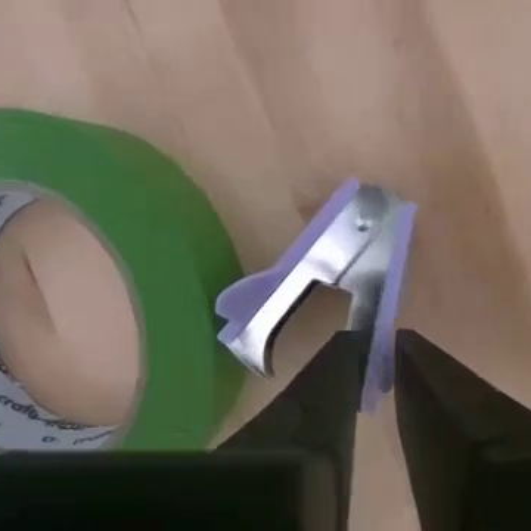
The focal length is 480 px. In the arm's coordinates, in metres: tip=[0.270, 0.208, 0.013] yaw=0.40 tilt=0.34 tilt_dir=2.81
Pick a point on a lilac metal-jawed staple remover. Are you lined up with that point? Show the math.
Lilac metal-jawed staple remover: at (332, 273)
Spot straight below the gripper: (389, 327)
Offset right in the image ≈ -0.012 m
Offset up in the image ≈ 0.016 m
Image right, in the arm's axes = (cos(yaw), sin(yaw)) = (cos(0.40), sin(0.40)) = (0.921, 0.389)
Image up, in the arm's axes = (-sin(yaw), cos(yaw)) = (-0.389, 0.921)
Move = offset right × image right + offset up × image up = -0.012 × (0.921, 0.389) + 0.016 × (-0.389, 0.921) = (-0.017, 0.010) m
Goal = tip + move = (0.270, 0.208) + (-0.017, 0.010) = (0.253, 0.218) m
Distance to move = √((-0.017)² + 0.010²) = 0.01972 m
Lined up (within 0.02 m)? 0.01972 < 0.02, so yes
